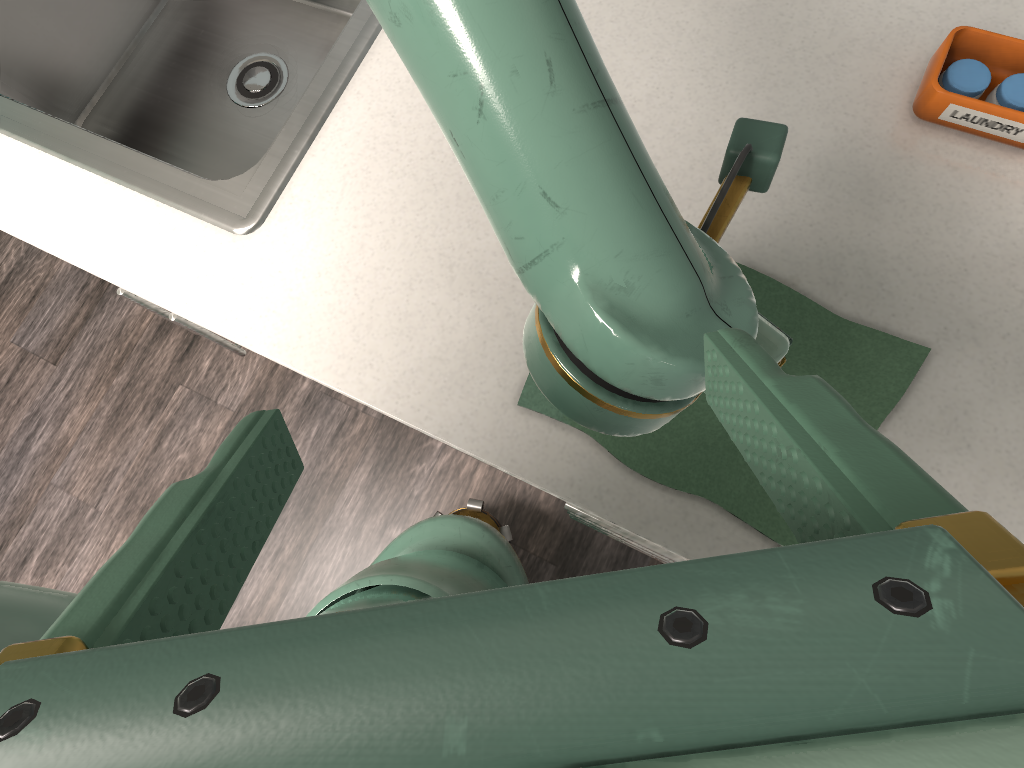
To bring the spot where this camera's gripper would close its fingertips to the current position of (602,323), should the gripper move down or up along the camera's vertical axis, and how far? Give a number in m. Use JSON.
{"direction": "up", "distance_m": 0.025}

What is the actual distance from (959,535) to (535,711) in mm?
60

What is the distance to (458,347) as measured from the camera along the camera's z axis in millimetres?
487

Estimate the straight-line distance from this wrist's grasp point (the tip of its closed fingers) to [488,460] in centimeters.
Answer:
31.3

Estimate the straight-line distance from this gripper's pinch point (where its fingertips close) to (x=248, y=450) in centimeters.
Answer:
6.0

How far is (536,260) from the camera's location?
0.201 m

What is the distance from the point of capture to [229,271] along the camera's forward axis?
531 millimetres

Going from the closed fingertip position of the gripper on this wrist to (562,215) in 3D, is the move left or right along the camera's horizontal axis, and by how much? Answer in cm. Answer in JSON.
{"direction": "right", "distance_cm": 2.2}

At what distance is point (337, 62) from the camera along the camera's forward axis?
574 millimetres

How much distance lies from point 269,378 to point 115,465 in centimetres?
45.3

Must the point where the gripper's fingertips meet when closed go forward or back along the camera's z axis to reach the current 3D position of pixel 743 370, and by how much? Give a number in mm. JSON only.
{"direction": "back", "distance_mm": 29}

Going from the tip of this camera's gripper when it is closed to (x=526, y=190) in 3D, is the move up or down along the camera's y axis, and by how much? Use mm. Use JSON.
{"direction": "up", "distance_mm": 69}

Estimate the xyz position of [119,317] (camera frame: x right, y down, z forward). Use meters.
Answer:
(-1.090, -0.185, 1.594)

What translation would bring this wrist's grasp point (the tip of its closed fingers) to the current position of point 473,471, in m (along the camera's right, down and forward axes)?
(-0.087, 0.205, 1.224)

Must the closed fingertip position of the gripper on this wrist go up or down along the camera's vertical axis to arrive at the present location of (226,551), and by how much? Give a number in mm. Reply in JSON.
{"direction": "down", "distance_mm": 29}

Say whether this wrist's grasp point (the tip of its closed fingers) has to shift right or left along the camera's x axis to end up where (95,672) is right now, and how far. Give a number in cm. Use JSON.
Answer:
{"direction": "left", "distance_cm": 4.2}

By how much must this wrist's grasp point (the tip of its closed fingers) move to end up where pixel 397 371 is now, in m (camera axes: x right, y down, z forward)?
(-0.092, -0.016, 0.336)

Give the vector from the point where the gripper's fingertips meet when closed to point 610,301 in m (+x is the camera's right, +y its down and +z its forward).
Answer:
(0.038, -0.033, 0.041)

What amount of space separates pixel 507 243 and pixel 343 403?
1.323 meters

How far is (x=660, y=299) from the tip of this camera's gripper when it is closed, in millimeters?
78
